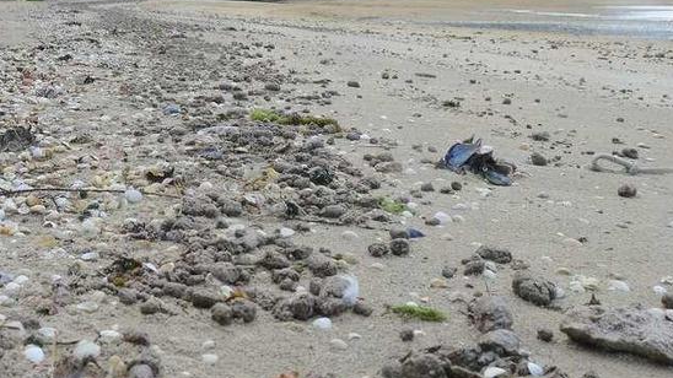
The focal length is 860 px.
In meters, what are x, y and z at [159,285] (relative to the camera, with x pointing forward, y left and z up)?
(3.25, 0.68, -0.37)

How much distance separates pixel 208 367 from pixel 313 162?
8.90 ft

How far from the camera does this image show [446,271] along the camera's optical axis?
12.1 feet

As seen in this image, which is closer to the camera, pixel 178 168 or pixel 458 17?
pixel 178 168

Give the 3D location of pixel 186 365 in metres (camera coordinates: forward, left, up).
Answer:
(2.67, 0.47, -0.55)

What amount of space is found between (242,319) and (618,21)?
34.6m

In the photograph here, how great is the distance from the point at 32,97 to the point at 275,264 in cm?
445

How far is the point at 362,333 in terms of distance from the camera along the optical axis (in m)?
3.03

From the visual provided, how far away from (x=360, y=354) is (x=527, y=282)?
0.91 meters

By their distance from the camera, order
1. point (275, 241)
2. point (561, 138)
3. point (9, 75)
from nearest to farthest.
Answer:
point (275, 241) < point (561, 138) < point (9, 75)

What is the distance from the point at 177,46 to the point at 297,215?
30.5 ft

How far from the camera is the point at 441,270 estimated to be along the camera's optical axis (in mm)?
3722

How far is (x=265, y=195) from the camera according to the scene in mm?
4561

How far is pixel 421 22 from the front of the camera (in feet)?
105

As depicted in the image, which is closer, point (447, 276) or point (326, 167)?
point (447, 276)

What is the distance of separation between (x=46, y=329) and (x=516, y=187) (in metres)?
3.27

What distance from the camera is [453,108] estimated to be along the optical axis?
8.06m

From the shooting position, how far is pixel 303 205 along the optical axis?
446cm

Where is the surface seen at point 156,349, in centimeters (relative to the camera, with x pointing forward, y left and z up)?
(272, 57, -51)

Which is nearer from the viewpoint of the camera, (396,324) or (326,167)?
(396,324)

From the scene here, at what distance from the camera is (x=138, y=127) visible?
6.30 meters

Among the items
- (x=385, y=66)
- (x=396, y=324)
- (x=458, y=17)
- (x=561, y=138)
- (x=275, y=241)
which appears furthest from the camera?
(x=458, y=17)

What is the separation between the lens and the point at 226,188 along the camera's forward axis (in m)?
4.72
